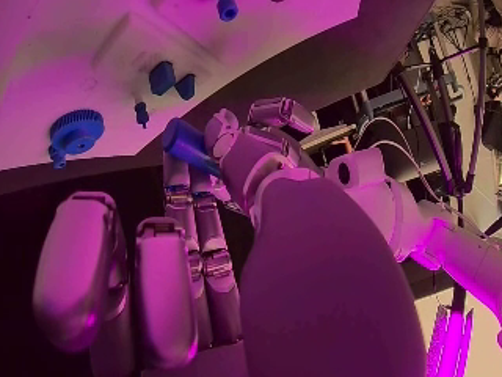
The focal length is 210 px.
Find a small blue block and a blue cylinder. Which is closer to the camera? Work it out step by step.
Small blue block: at (160, 77), depth ≈ 16.4 cm
Blue cylinder: at (226, 7), depth ≈ 11.2 cm
Comparison: 11.2 < 16.4
Answer: blue cylinder
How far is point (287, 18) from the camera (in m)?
0.171
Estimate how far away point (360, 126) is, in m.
1.231
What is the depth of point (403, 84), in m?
0.455
